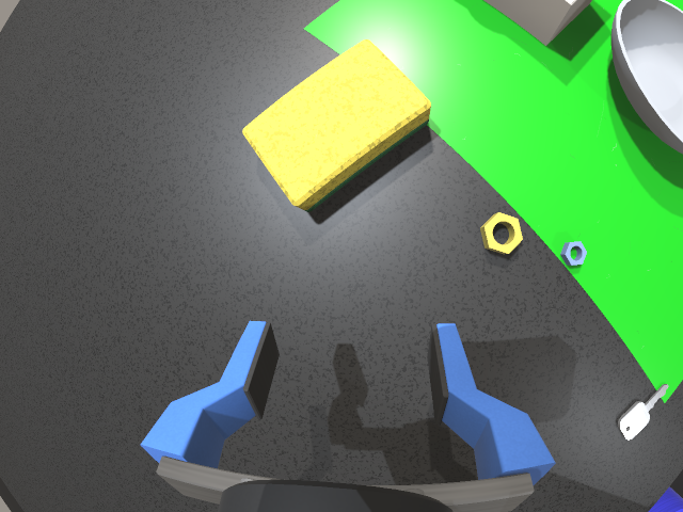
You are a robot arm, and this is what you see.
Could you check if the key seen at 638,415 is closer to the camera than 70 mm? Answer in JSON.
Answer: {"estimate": false}
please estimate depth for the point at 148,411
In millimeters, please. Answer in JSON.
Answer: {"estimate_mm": 212}
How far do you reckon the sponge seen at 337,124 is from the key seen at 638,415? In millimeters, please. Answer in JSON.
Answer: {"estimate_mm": 262}
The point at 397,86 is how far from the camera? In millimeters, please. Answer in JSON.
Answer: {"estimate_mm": 154}
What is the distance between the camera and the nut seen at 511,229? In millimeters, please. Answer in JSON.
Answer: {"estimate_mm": 161}
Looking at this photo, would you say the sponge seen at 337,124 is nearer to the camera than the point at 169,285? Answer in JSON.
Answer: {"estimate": true}
